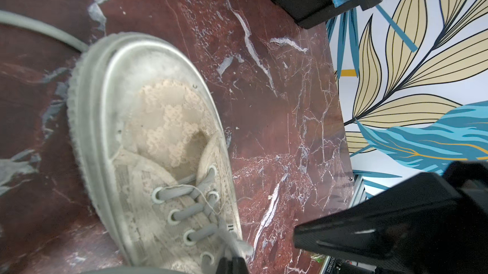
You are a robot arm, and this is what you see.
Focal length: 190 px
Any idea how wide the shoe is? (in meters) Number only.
0.089

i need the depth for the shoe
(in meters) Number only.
0.116

